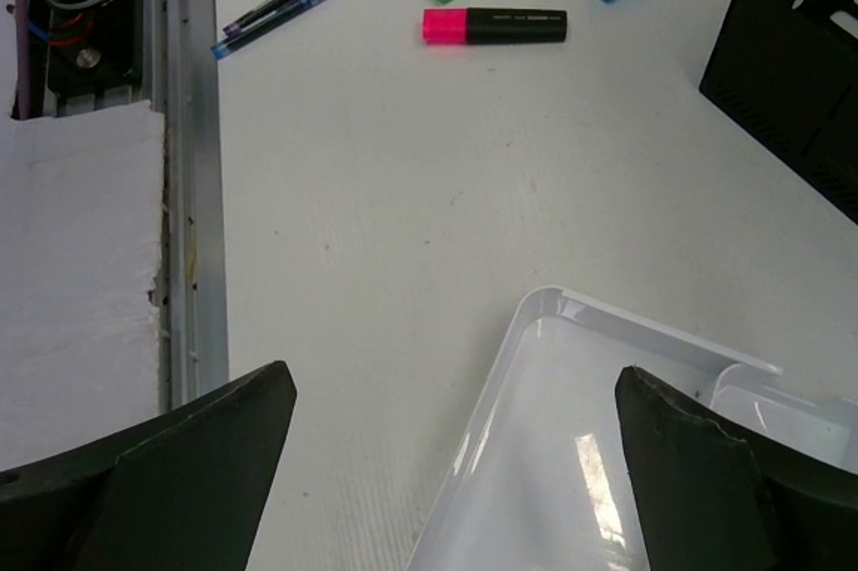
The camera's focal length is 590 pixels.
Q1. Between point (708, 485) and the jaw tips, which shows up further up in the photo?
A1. The jaw tips.

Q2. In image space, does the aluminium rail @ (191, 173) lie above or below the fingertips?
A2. Above.

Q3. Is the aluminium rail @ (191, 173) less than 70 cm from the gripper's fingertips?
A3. Yes.

